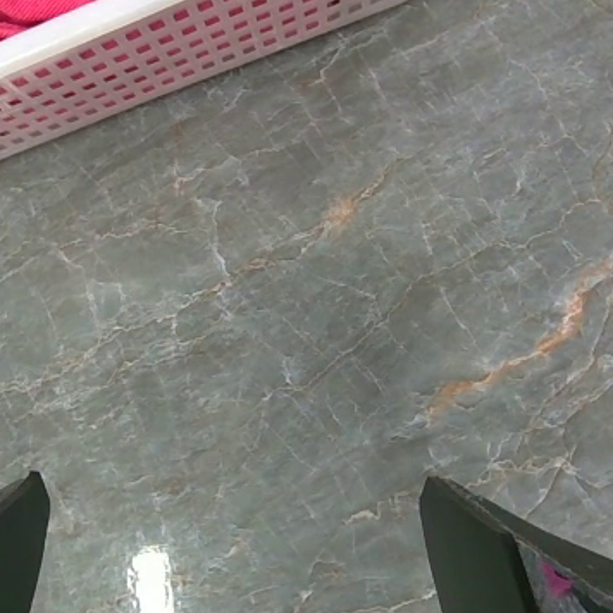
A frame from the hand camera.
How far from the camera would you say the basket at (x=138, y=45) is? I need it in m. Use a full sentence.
The camera sees the basket at a depth of 0.280 m.
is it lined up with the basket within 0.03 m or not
No.
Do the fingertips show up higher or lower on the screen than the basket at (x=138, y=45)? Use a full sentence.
The fingertips are lower in the image.
